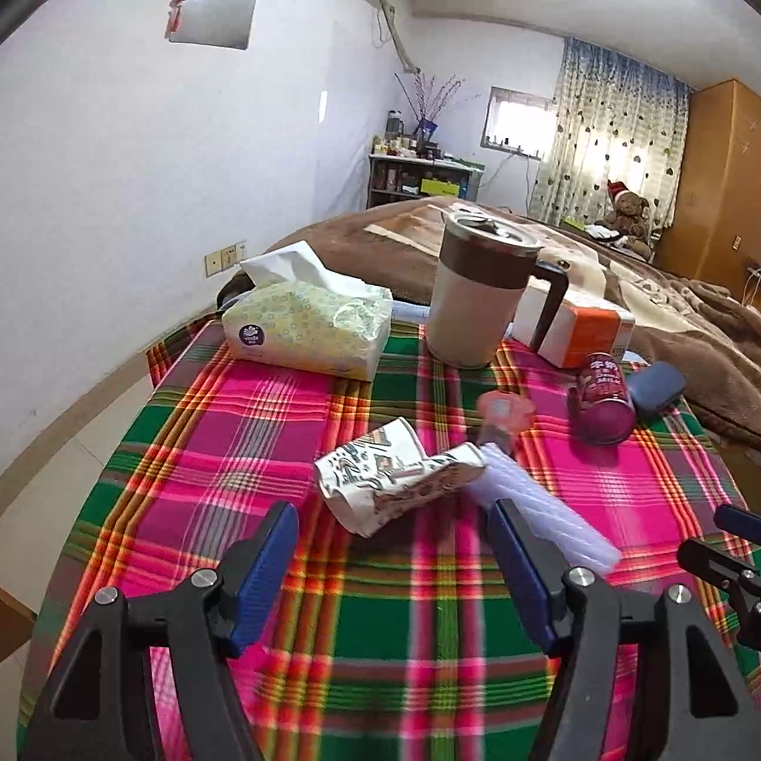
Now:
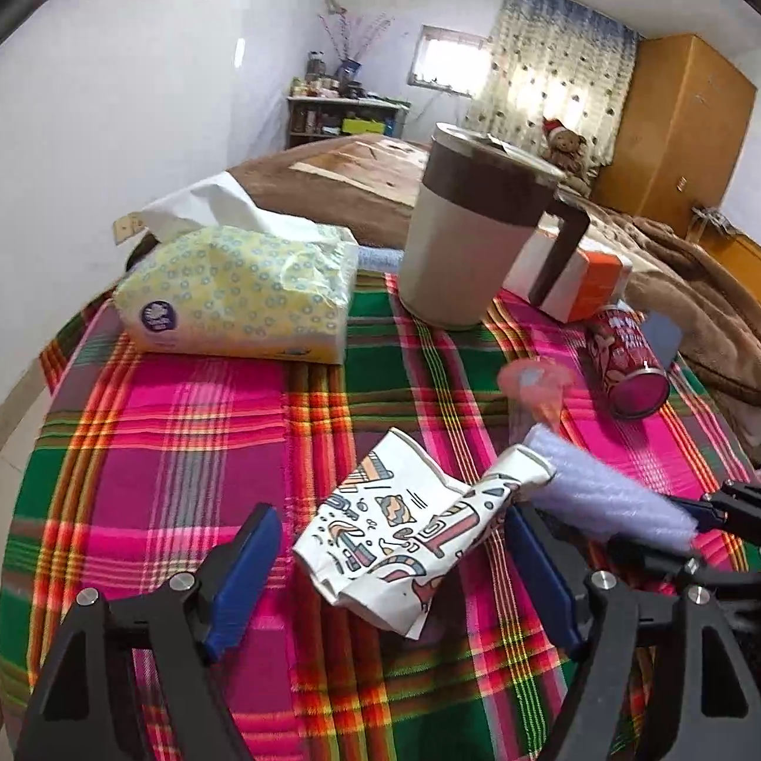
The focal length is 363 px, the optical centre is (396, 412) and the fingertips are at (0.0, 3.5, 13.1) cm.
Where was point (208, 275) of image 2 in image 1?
[287, 312]
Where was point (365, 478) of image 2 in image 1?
[371, 441]
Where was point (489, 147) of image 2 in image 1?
[481, 232]
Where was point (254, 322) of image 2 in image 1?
[314, 346]
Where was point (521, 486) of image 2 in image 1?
[457, 464]
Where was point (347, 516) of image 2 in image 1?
[352, 458]
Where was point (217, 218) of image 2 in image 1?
[296, 275]
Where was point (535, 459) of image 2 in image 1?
[474, 451]
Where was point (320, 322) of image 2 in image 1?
[356, 350]
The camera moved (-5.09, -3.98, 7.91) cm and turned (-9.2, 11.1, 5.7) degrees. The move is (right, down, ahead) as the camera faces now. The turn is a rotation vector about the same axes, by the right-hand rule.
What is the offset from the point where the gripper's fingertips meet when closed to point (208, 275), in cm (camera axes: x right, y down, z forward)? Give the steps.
Match in image 1: (287, 312)
Lens distortion: too large to triangulate
Depth ≈ 15.8 cm
Right of the camera ≈ -9.6 cm
Down from the camera ≈ -7.0 cm
Offset = (right, down, depth) - fingertips = (-9.6, -7.0, 15.8) - (0.0, 3.5, 13.1) = (-9.6, -10.5, 2.7) cm
Would closing now pinch that exact spot? no
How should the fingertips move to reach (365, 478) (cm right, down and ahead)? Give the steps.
Match in image 1: (371, 441)
Lens distortion: small
With the camera's turn undone = (371, 441) rotated by (9.2, -11.1, -5.7) degrees = (299, 389)
Parallax in y = 389 - 478 = -89 px
Pixels from centre = 389 - 412 = -23 px
Depth = (focal length · move down - pixels from centre · move ahead) / parallax = (363 · (-3.98) - (-23) · 7.91) / (-89) = (-1444.74 - (-181.93)) / (-89) = -1262.81 / (-89) = 14.2 cm
Right of the camera = (x - centre x) · depth / focal length = (365 - 396) · 14.2 / 363 = -1.2 cm
Down from the camera = (y - centre y) · depth / focal length = (478 - 412) · 14.2 / 363 = 2.6 cm
Offset = (right, down, depth) - fingertips = (-1.2, 2.6, 14.2) - (0.0, 3.5, 13.1) = (-1.2, -0.9, 1.1) cm
Would closing now pinch that exact spot? maybe
